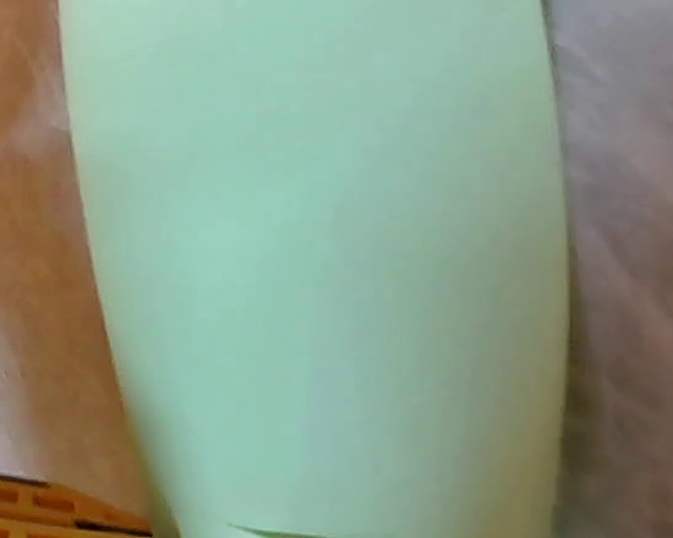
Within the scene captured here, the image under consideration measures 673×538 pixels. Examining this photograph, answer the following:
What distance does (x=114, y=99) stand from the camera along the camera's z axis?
0.165 metres

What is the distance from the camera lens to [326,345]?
12.1cm

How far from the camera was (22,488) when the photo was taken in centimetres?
16.7

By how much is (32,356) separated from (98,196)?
2.59 inches

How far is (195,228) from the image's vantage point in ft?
0.472

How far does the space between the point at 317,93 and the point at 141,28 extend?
2.27 inches

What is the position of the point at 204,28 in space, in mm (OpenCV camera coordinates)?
(-24, -42, 139)

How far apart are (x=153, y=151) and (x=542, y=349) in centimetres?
9.1

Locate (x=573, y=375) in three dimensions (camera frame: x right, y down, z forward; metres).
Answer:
(0.027, 0.012, 0.090)

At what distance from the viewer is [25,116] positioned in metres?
0.207

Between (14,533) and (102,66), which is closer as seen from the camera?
(14,533)

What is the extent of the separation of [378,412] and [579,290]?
3.7 cm

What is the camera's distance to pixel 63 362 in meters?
0.198

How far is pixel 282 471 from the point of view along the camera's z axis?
0.132m

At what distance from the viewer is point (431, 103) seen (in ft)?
0.335

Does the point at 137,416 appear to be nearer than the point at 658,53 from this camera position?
No

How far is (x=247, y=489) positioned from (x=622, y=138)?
0.089m

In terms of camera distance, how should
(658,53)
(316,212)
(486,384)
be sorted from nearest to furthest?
(658,53), (486,384), (316,212)

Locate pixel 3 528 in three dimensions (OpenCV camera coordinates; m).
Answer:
(-0.064, 0.047, 0.139)

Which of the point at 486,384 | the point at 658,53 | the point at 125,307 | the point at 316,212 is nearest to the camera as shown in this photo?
the point at 658,53

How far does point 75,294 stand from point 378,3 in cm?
11.3

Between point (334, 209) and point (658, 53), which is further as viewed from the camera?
point (334, 209)

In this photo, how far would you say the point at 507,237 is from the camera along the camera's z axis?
0.314 ft
